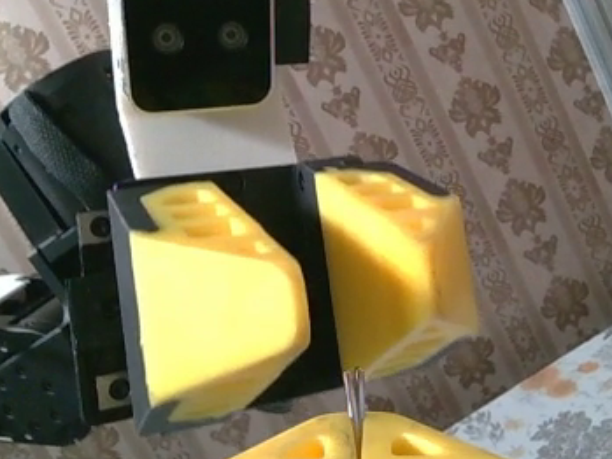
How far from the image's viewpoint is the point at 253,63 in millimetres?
200

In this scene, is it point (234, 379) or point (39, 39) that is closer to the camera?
point (234, 379)

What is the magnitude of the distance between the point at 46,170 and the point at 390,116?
1.854 feet

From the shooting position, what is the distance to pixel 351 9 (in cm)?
75.7

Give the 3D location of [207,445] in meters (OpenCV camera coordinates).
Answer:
(-0.109, 0.242, 0.792)

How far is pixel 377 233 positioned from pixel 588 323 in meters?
0.791

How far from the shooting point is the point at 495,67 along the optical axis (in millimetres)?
790

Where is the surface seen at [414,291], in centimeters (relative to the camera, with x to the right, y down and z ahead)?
(2.2, 1.2, 13.6)

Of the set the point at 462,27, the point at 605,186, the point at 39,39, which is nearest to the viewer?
the point at 39,39

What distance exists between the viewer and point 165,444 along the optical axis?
0.784 m

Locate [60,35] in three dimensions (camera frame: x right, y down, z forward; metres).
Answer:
(-0.254, -0.201, 0.714)

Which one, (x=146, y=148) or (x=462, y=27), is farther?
(x=462, y=27)

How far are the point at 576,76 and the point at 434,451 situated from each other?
821 mm

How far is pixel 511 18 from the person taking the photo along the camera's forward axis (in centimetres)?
78.5

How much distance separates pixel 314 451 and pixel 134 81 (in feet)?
0.444

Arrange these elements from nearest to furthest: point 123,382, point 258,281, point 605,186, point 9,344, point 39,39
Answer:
point 258,281 → point 123,382 → point 9,344 → point 39,39 → point 605,186

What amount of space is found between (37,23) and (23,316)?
1.614 ft

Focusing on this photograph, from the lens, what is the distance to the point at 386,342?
0.503 ft

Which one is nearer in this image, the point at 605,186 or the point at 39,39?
the point at 39,39

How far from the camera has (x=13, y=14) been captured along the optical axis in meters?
0.703

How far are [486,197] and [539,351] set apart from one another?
8.20 inches

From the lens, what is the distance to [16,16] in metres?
0.704

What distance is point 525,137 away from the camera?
807 mm
